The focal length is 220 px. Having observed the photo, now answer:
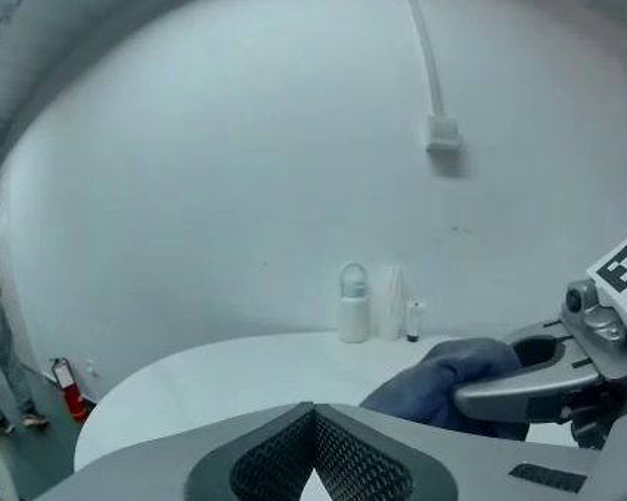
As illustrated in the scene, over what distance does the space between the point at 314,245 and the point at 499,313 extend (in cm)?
61.5

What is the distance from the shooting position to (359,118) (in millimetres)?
610

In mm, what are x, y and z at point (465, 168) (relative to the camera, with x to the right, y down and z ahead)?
(428, -249, 572)

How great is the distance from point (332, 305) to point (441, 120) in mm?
605

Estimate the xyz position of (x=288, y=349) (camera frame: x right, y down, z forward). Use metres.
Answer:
(-0.066, 0.260, 0.543)

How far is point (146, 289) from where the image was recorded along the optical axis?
75.0cm

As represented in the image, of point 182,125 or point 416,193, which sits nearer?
point 416,193

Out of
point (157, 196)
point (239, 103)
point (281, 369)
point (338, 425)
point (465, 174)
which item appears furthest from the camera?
point (157, 196)

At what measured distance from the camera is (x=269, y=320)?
0.675 metres

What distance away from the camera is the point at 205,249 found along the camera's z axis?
70.0cm

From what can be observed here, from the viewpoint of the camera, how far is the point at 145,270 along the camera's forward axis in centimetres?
74.6

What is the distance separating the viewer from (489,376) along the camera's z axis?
0.121 m

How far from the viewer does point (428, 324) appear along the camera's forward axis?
603 mm

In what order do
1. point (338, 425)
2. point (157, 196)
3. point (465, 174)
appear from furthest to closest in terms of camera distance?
point (157, 196), point (465, 174), point (338, 425)

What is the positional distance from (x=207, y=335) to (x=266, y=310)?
0.863ft

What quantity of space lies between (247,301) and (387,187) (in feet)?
1.774

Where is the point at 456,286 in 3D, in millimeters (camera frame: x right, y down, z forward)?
(421, 92, 588)

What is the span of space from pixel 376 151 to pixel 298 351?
58.6 centimetres

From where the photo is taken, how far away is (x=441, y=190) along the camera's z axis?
58.6cm

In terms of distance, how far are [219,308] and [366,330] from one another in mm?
487

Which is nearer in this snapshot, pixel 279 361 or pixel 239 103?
pixel 279 361

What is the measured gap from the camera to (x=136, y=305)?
767 mm
